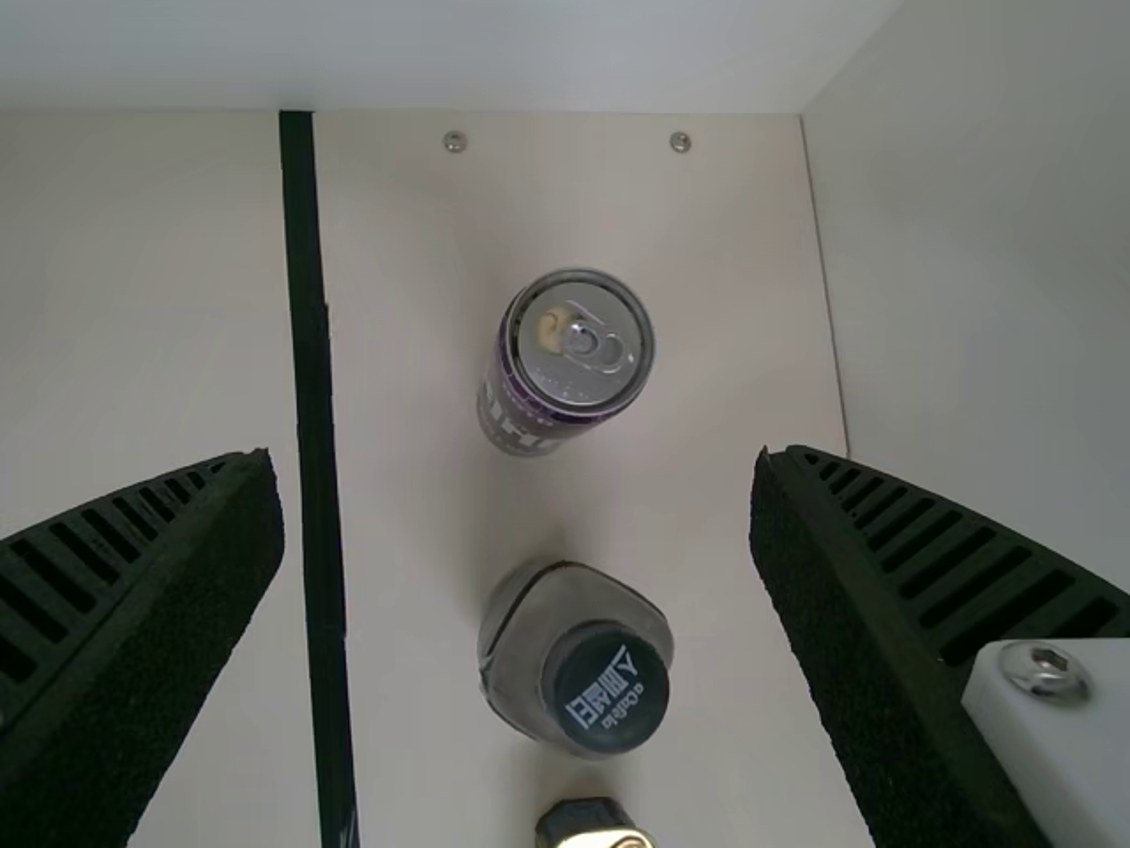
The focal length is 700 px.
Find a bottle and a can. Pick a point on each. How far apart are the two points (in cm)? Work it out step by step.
Bottle: pixel (574, 645), depth ≈ 22.1 cm
Can: pixel (574, 345), depth ≈ 24.6 cm
Offset across the image ≈ 9.8 cm
Depth offset = 24.6 − 22.1 = 2.5 cm
Total distance = √(offset across the image² + depth offset²) = √(9.8² + 2.5²) = 10.1 cm
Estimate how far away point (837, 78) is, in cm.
40.9
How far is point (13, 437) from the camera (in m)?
0.345
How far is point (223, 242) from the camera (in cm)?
37.6
